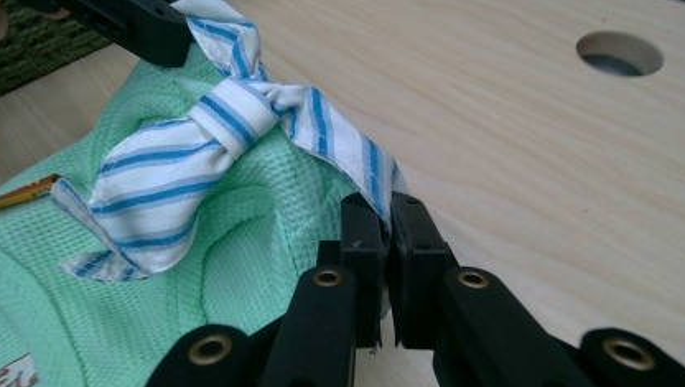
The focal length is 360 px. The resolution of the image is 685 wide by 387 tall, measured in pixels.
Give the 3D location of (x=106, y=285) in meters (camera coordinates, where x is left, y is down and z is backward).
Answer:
(0.083, 0.033, -0.126)

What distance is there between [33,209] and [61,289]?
1.28 inches

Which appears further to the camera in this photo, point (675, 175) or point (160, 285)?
point (675, 175)

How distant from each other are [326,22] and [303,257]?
0.235m

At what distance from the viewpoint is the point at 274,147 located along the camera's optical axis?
0.317ft

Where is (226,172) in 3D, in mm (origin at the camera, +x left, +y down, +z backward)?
(31, -6, -96)

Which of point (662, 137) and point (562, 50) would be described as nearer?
point (662, 137)

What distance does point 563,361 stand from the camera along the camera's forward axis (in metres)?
0.049

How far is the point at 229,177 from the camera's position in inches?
3.93

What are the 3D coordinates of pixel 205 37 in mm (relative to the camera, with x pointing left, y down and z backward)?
(41, -47, -107)

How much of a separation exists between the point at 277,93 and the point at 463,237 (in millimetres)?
112

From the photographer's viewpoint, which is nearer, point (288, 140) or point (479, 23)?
point (288, 140)

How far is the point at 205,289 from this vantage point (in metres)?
0.126

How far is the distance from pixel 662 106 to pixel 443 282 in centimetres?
22.1

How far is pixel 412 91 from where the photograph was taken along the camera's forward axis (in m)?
0.225

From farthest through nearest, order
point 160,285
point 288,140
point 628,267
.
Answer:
point 628,267 > point 160,285 > point 288,140

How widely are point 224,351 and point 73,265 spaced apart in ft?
0.299

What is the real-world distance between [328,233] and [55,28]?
282mm

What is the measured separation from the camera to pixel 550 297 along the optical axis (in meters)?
0.148

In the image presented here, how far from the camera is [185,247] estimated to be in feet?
0.331

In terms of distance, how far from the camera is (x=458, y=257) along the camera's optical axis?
0.161 m

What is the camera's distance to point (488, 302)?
0.063 metres

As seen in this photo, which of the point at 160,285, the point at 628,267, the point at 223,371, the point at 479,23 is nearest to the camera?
the point at 223,371
